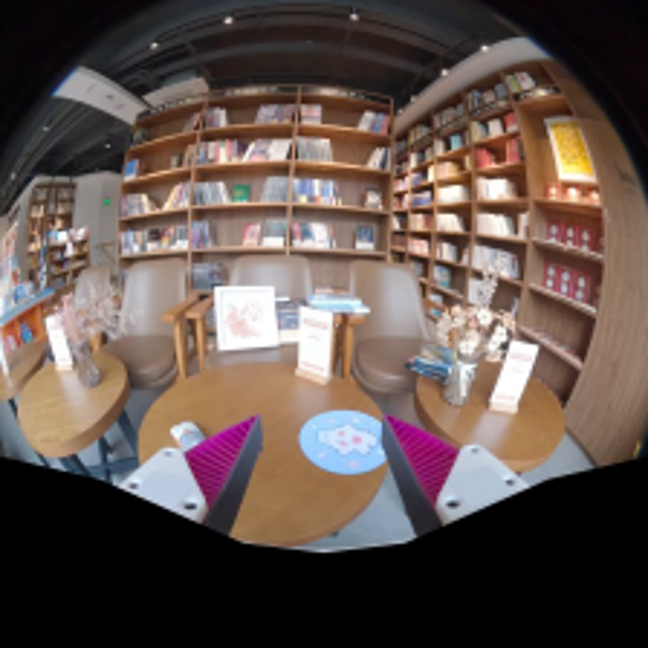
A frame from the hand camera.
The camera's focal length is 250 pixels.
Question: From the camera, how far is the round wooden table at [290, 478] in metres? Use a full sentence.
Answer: Seen from the camera, the round wooden table at [290, 478] lies at a depth of 0.40 metres.

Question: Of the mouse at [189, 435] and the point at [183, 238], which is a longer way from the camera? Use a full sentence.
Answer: Of the mouse at [189, 435] and the point at [183, 238], the more remote from the camera is the point at [183, 238].

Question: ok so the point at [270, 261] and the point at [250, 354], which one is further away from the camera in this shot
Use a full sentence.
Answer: When the point at [270, 261] and the point at [250, 354] are compared by camera distance, the farther is the point at [270, 261].

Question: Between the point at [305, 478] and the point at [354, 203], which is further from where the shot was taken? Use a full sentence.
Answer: Seen from the camera, of the point at [354, 203] and the point at [305, 478] the further one is the point at [354, 203].

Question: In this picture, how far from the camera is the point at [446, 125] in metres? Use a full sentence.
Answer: The range from the camera to the point at [446, 125] is 2.08 metres.

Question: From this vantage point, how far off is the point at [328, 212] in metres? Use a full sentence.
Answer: Along the camera's viewing axis, the point at [328, 212] is 2.19 metres out.

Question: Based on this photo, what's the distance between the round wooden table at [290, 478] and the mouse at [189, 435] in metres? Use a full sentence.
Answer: Measured point to point, the round wooden table at [290, 478] and the mouse at [189, 435] are 0.22 metres apart.

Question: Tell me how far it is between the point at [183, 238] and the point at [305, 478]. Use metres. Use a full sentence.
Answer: The distance from the point at [183, 238] to the point at [305, 478] is 2.18 metres.

